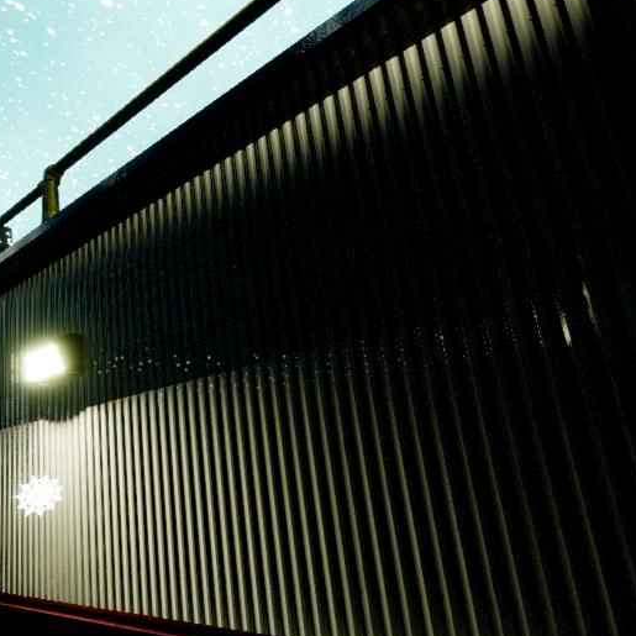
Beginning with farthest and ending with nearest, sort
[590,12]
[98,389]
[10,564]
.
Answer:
[10,564] > [98,389] > [590,12]

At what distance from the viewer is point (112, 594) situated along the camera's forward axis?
92.7 inches

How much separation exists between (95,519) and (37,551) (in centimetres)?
77

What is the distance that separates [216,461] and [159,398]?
22.4 inches

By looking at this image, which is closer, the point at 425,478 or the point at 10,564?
the point at 425,478

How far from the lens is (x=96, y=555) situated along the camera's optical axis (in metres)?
2.49

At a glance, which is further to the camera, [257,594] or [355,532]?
[257,594]

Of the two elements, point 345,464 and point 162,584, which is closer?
point 345,464

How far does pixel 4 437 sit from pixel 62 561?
1.24 metres

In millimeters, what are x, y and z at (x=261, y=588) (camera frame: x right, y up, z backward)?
(-255, -1249, -1782)

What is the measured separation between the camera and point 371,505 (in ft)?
5.06

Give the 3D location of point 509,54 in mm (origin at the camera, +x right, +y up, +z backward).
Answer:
(724, 982, -1484)

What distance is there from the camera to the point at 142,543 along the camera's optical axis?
227 cm

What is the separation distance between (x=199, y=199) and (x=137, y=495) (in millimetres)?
1763

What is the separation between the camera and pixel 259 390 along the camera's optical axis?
1.94 meters

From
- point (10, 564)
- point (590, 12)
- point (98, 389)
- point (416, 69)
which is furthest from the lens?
point (10, 564)

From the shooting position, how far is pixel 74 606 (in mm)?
2546

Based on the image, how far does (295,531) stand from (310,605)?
0.30 m

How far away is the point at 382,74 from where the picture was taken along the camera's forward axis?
1787 millimetres

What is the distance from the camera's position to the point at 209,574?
196 cm

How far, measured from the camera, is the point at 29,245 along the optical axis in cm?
293

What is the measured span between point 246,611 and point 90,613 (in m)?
1.31

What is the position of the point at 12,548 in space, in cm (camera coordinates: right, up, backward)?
(-228, -175, -306)
